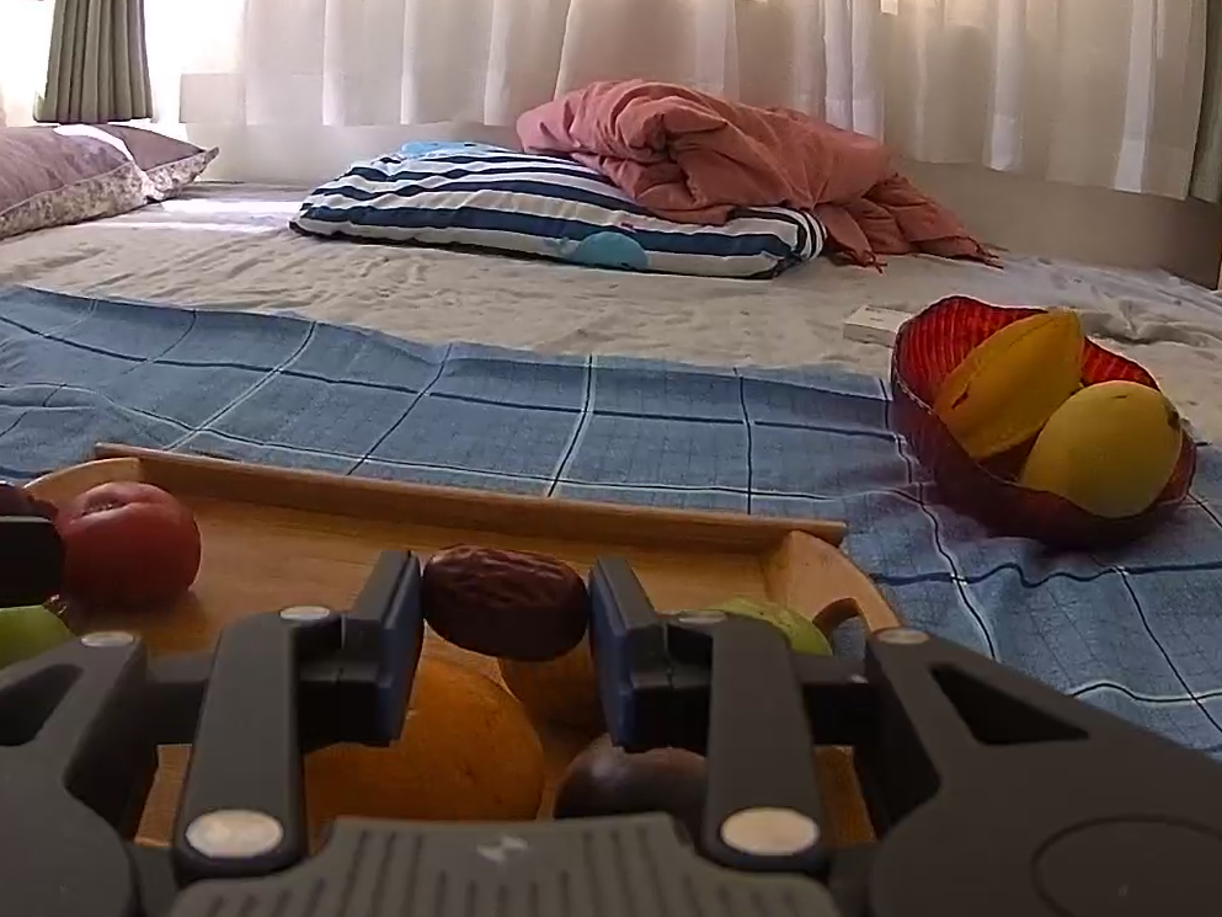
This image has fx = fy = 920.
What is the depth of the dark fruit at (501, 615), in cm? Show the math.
Actual size ≈ 1.5 cm
Edges: (496, 656), (510, 551)
Apparent size = √((510 − 496)² + (656 − 551)²) = 106 px
Depth = focal length × actual size / apparent size = 920 × 1.5 / 106 = 13.0 cm
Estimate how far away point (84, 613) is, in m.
0.32
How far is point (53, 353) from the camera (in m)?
0.63
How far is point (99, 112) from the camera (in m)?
1.66
